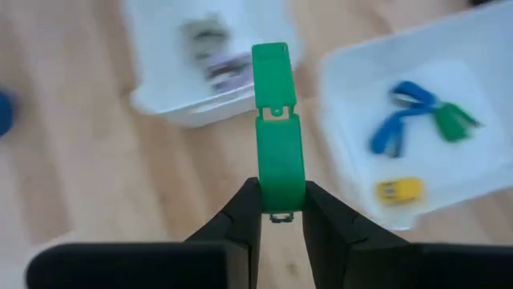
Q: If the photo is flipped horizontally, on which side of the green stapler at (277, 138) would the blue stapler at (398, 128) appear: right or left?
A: left
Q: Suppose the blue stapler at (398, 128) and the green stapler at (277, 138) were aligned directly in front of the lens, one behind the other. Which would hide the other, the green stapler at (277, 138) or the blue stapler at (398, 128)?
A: the green stapler
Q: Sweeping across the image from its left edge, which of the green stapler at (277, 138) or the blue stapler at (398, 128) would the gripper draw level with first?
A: the green stapler
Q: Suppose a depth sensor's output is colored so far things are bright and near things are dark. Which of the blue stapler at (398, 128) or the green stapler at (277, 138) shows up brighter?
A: the blue stapler
